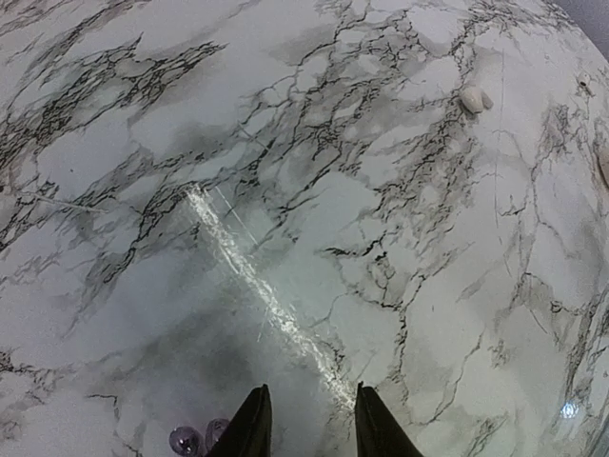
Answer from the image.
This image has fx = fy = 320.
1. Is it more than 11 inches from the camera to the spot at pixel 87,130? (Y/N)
N
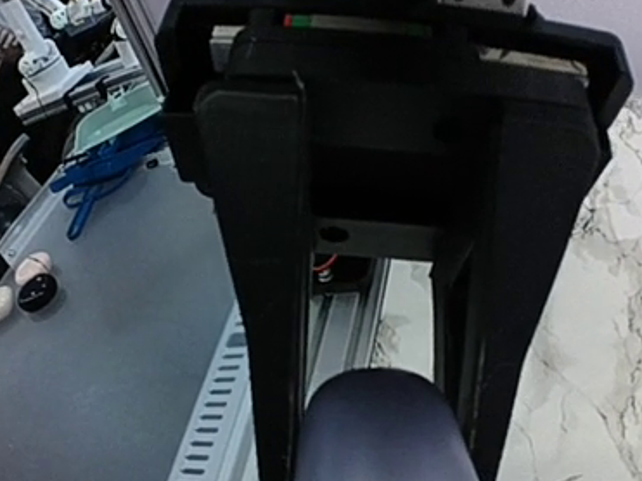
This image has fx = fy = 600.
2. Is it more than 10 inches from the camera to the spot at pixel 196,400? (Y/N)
Y
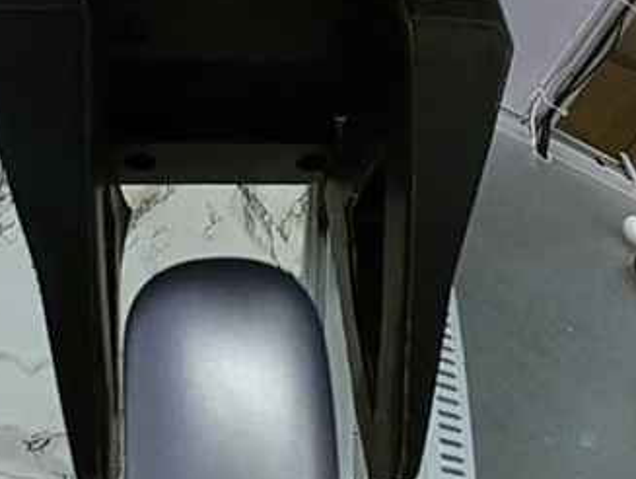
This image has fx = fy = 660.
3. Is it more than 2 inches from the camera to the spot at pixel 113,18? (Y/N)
Y
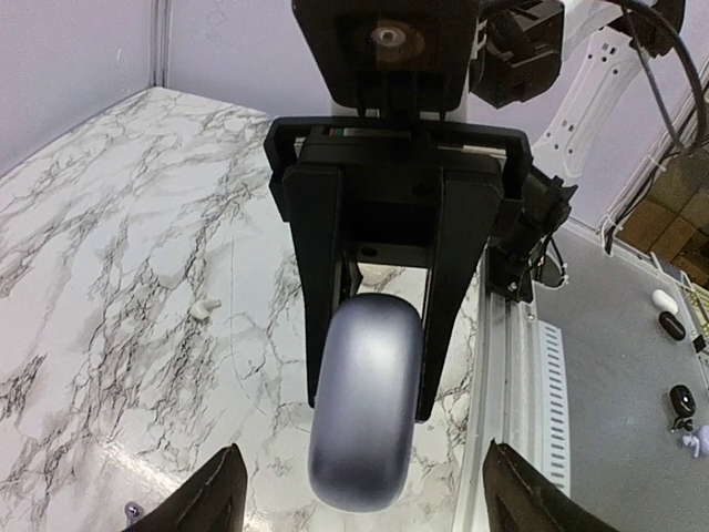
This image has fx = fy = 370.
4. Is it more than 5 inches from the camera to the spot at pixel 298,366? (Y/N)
Y
